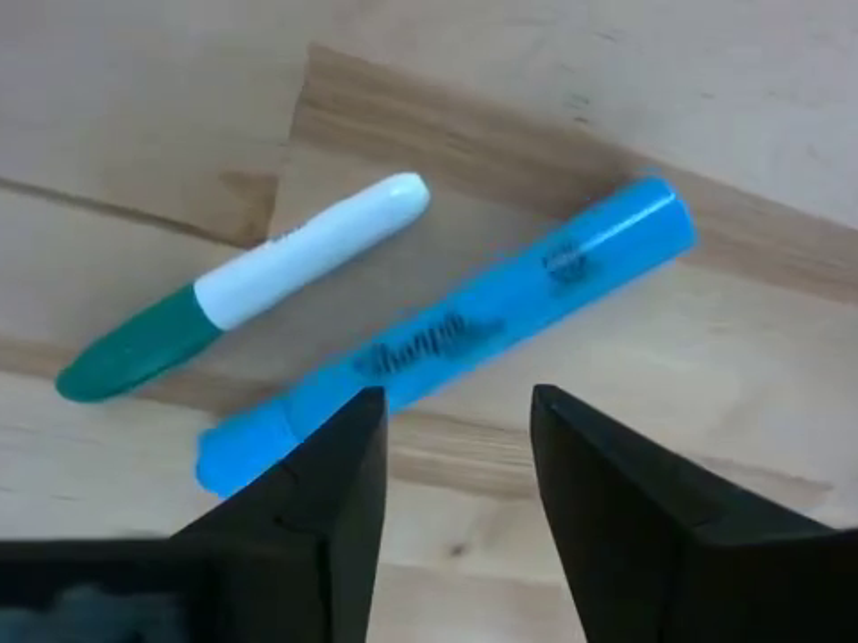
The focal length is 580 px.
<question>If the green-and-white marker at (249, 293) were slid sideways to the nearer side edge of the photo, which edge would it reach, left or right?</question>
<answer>Left.</answer>
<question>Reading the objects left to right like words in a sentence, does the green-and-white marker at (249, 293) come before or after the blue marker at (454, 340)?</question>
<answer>Before.</answer>
